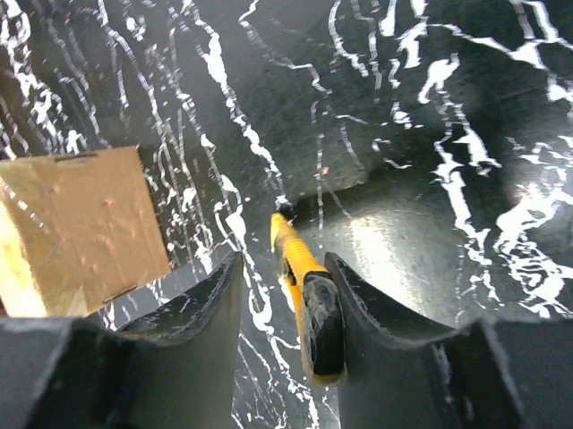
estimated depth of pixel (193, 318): 8.2 centimetres
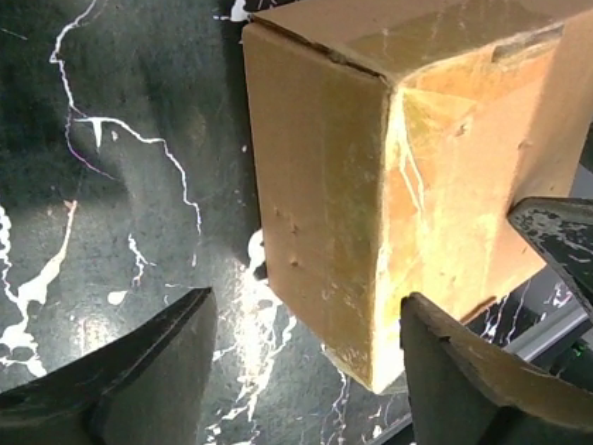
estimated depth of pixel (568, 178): 20.5 centimetres
